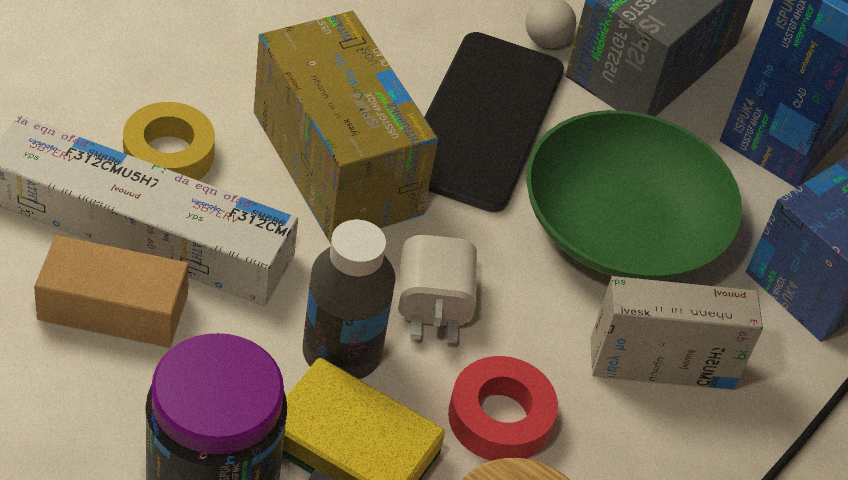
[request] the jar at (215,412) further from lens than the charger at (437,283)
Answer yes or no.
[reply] No.
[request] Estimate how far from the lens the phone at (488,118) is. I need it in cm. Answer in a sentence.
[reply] The phone at (488,118) appears at a camera distance of 110.8 centimeters.
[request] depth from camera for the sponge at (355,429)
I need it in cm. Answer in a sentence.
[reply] From the viewpoint of this photo, the sponge at (355,429) is 91.5 centimeters away.
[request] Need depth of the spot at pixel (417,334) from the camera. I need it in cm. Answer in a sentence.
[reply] The distance between the camera and the spot at pixel (417,334) comes out to 98.2 centimeters.
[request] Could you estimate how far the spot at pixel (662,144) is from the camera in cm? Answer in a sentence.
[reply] The camera is separated from the spot at pixel (662,144) by 109.4 centimeters.
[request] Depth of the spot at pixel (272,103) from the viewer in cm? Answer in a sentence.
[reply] From the viewpoint of this photo, the spot at pixel (272,103) is 105.4 centimeters away.
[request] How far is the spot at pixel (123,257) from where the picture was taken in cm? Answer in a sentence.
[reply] The spot at pixel (123,257) is at a depth of 96.2 centimeters.
